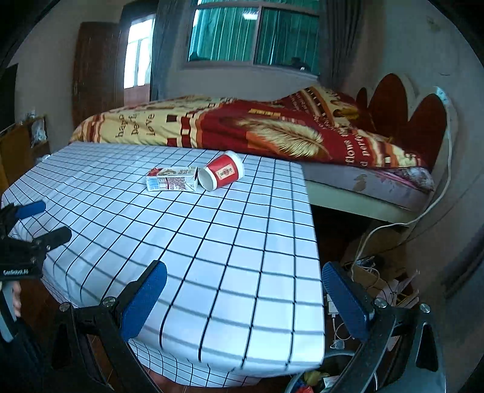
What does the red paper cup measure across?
Probably around 5.8 centimetres.

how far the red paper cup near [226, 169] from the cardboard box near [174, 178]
~10.7 centimetres

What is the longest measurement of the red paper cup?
9.8 centimetres.

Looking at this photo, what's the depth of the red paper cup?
I'd say 36.9 centimetres.

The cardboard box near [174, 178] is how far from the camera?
35.3 centimetres.

